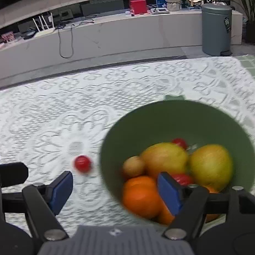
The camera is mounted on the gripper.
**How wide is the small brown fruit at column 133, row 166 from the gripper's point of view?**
My estimate is 1.1 in.

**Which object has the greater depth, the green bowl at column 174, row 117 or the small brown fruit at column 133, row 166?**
I think the green bowl.

